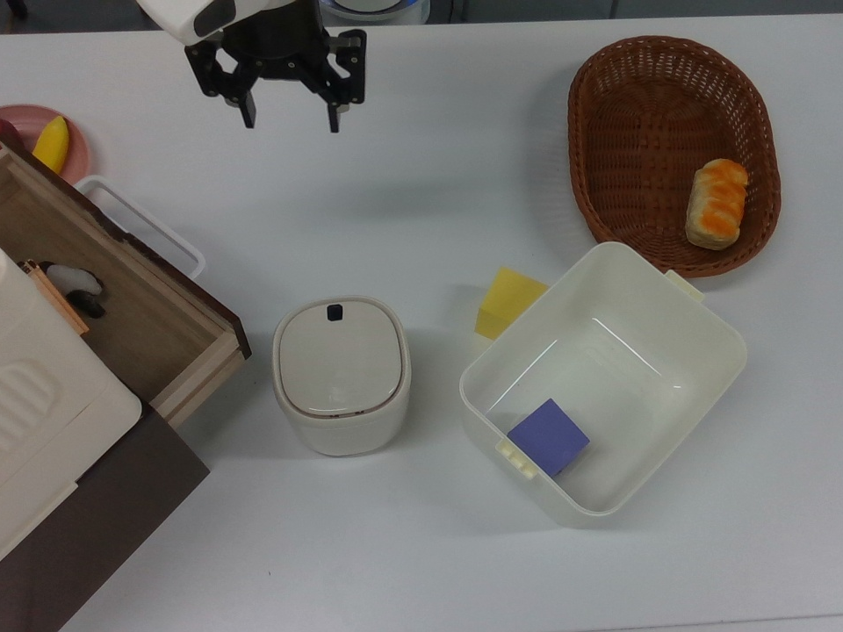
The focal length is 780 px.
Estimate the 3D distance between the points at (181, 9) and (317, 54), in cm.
13.6
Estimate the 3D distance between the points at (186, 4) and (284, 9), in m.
0.074
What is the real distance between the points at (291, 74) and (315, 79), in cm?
2.0
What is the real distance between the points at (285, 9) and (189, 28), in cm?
7.5
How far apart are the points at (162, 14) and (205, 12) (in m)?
0.027
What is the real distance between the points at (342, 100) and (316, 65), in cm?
4.6
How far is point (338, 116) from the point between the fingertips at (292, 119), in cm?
4.7
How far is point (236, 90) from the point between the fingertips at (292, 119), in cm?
6.5
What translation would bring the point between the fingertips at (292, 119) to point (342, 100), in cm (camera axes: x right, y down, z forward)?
4.9, -0.5, -4.4
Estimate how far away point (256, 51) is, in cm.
57.3
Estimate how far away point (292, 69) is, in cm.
61.5
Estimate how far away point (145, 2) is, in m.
0.499
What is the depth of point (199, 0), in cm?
49.2
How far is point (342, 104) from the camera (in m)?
0.671
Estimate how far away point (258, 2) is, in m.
0.515
